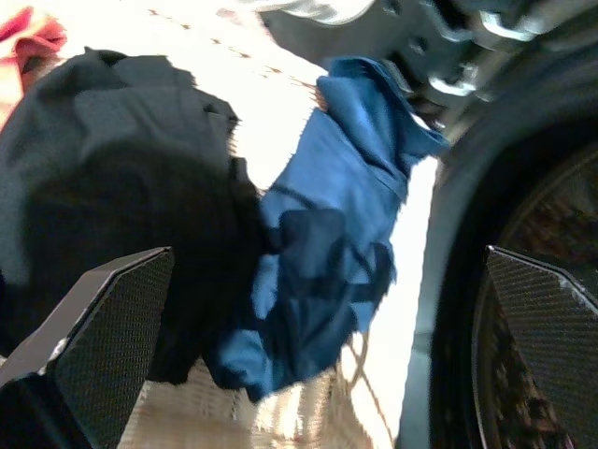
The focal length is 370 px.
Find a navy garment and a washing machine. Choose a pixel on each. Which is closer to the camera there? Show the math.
Navy garment: pixel (327, 261), depth ≈ 25.9 cm
Washing machine: pixel (522, 309), depth ≈ 9.1 cm
Comparison: 9.1 < 25.9
Answer: washing machine
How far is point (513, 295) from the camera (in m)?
0.094
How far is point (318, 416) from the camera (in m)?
0.276
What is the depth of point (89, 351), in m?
0.069
